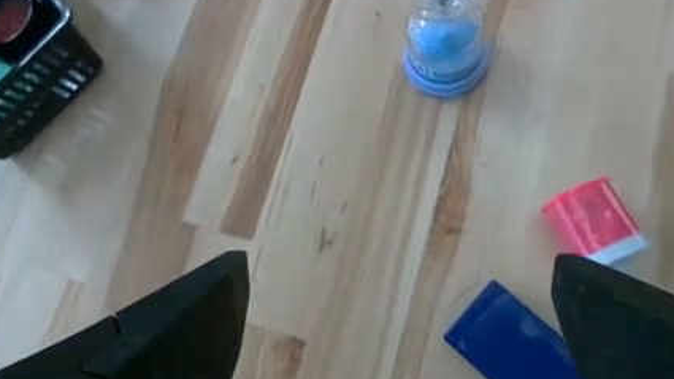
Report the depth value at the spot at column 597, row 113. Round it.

10 in.

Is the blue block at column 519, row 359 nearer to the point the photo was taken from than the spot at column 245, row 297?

No.

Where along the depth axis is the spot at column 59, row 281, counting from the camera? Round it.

12 in.

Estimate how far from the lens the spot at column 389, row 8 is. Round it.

12 in.

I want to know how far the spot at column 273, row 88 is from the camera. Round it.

12 in.

